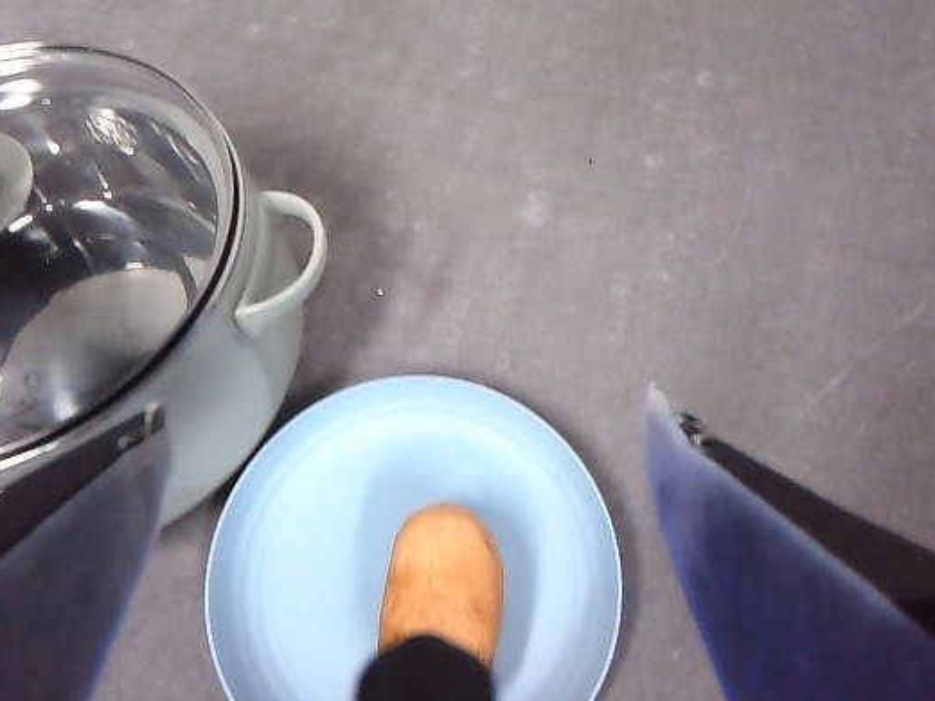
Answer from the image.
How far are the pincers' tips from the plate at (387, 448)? ~0.32 metres
